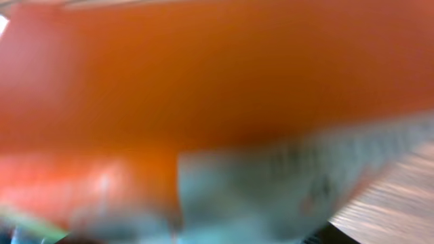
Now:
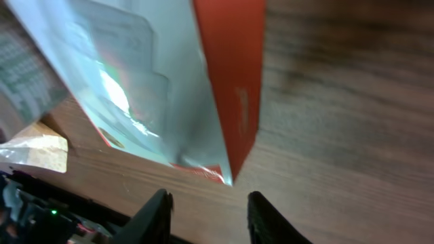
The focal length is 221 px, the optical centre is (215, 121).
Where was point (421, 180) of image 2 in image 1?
out of view
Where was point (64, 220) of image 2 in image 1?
out of view
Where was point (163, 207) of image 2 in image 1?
on the gripper
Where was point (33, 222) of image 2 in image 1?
out of view
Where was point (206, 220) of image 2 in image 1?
out of view
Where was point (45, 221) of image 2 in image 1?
out of view
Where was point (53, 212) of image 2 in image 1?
out of view
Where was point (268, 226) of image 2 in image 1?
on the gripper
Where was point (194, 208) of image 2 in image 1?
out of view
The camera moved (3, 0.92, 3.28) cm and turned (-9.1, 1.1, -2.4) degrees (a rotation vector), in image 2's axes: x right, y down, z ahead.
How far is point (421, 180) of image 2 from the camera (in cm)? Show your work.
Match in image 1: out of view, so can't triangulate
Depth ≈ 10.7 cm
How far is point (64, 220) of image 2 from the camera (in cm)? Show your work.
Match in image 1: out of view, so can't triangulate
Depth ≈ 39.6 cm
